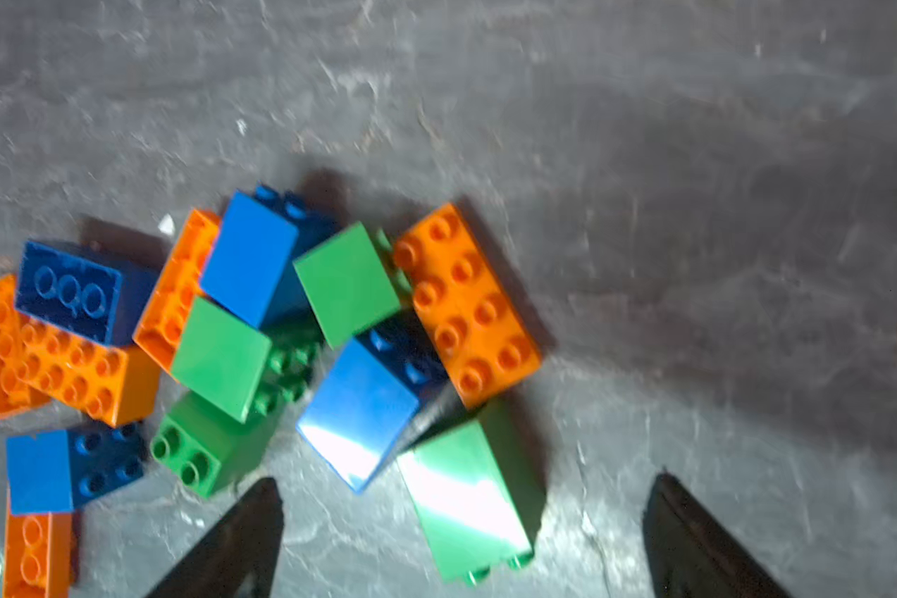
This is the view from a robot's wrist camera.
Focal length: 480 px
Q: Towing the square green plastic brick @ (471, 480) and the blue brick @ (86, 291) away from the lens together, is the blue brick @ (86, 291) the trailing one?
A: no
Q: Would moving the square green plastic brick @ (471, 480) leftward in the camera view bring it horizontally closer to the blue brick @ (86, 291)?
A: yes
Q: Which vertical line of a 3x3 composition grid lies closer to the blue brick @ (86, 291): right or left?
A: left
